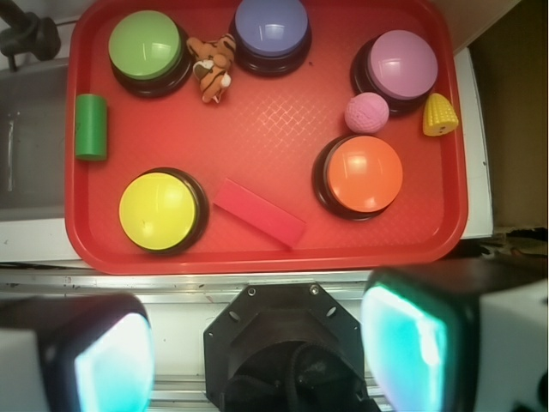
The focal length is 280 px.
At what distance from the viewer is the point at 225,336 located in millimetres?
266

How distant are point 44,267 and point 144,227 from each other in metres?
0.139

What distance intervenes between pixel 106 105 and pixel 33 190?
12.1cm

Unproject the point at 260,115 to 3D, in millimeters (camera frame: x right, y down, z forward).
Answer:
(0, -99, 295)

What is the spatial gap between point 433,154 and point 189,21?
11.96 inches

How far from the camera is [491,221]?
302 mm

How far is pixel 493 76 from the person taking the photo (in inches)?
11.62

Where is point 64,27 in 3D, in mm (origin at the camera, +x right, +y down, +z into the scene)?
(-225, -210, 296)

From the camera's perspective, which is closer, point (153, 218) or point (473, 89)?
point (153, 218)

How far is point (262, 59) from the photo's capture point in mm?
278

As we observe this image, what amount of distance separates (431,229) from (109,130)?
0.358 metres

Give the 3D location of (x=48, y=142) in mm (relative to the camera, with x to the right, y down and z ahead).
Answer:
(-230, -74, 291)

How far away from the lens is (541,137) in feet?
0.820

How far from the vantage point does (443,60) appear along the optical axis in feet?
0.951

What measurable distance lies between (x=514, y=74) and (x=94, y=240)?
18.83 inches

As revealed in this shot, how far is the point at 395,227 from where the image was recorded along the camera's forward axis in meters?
0.295

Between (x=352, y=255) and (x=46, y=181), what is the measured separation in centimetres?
33.1

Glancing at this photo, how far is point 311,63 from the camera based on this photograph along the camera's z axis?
30.0 cm

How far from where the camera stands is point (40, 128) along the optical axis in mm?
292
